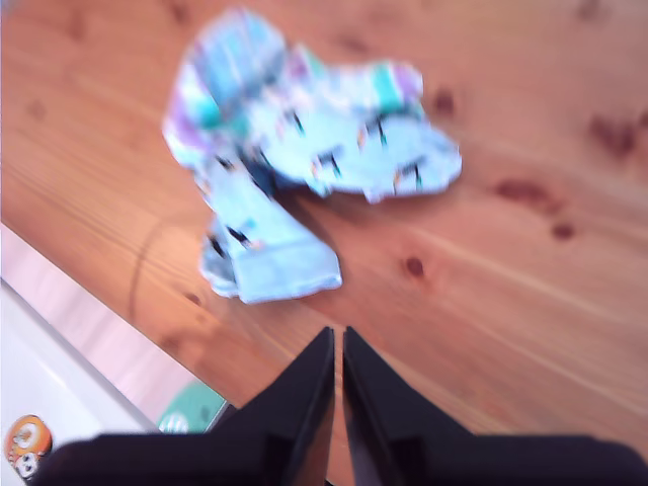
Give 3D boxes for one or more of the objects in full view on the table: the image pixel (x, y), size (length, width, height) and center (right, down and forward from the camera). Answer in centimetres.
light blue patterned cloth: [252, 116], [26.1, 21.6, 6.7], [-4.0, -7.3, 36.9] cm

